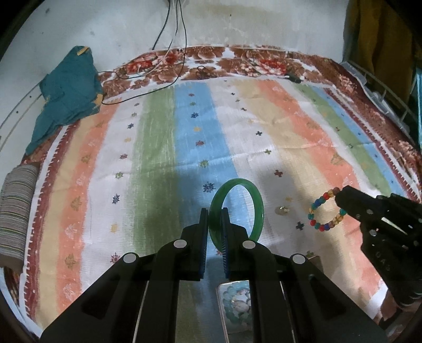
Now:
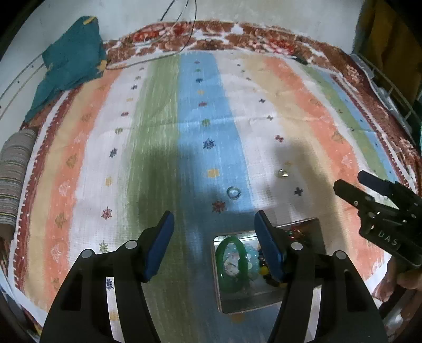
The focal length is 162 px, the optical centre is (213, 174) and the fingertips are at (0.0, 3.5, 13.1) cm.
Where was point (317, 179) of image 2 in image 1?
[318, 210]
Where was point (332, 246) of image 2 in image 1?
[334, 273]
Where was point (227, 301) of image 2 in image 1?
[233, 334]
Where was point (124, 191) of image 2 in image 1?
[130, 238]
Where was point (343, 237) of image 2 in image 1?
[345, 261]
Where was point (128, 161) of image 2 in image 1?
[131, 208]
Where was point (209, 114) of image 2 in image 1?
[207, 154]
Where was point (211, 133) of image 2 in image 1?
[210, 175]
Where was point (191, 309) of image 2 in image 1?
[202, 342]
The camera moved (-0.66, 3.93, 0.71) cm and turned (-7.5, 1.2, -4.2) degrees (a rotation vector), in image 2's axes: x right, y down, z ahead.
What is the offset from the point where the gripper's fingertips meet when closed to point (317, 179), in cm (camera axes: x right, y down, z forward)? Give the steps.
Match in image 1: (318, 210)
Lens distortion: too large to triangulate
Estimated depth ≈ 27.1 cm
Right of the camera ≈ 20.3 cm
Down from the camera ≈ 1.0 cm
From the fingertips = (right, down, depth) − fingertips = (20.3, 1.0, 27.1) − (0.0, 3.5, 13.1) = (20.3, -2.5, 14.0) cm
Between the fingers? no
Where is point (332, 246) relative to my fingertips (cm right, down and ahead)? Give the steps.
Match in image 1: (334, 273)
Lens distortion: too large to triangulate
Estimated depth ≈ 20.5 cm
Right of the camera ≈ 20.6 cm
Down from the camera ≈ 12.5 cm
From the fingertips = (right, down, depth) − fingertips = (20.6, 12.5, 20.5) − (0.0, 3.5, 13.1) = (20.6, 9.0, 7.4) cm
Between the fingers? no
